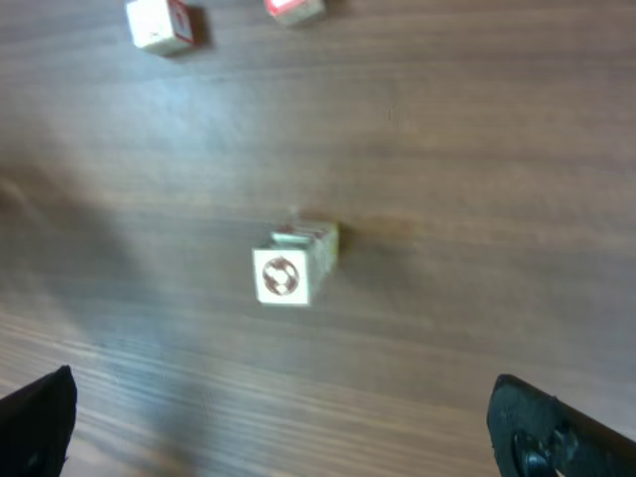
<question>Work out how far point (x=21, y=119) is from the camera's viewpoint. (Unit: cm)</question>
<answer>around 35.3 centimeters</answer>
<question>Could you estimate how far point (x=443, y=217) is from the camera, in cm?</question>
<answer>around 29.8 centimeters</answer>
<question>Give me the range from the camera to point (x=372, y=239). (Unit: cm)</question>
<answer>around 31.1 centimeters</answer>
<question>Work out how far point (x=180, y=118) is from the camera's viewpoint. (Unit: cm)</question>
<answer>around 32.3 centimeters</answer>
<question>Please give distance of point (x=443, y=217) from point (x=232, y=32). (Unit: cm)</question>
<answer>around 19.7 centimeters</answer>
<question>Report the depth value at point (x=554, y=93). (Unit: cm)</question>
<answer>around 27.0 centimeters</answer>
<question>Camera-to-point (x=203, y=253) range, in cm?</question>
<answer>around 34.2 centimeters</answer>
